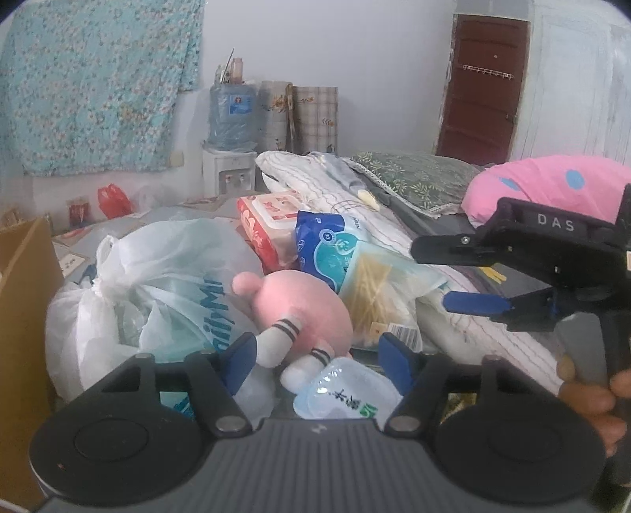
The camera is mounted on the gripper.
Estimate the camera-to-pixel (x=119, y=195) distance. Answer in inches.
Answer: ~53.1 inches
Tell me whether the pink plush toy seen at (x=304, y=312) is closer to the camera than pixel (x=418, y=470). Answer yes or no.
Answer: no
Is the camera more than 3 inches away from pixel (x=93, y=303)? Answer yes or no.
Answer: yes
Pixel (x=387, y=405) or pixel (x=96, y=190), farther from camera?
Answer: pixel (x=96, y=190)
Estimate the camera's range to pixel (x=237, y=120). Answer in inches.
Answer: ~57.4 inches
